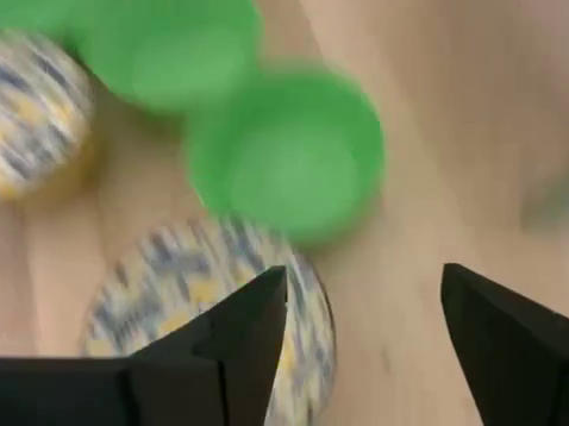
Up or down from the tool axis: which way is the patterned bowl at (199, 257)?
Down.

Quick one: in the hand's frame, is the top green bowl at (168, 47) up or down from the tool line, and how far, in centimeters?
7 cm up.

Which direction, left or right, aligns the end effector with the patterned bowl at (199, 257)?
Left.

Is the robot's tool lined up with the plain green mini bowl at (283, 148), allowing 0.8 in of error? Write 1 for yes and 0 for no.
0

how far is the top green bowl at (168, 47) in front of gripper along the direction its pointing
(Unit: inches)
9 in.

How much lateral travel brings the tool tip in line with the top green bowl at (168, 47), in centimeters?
13 cm left.

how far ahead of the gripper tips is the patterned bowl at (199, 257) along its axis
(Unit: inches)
3 in.

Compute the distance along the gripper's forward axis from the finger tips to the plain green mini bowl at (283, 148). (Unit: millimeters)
163 mm.

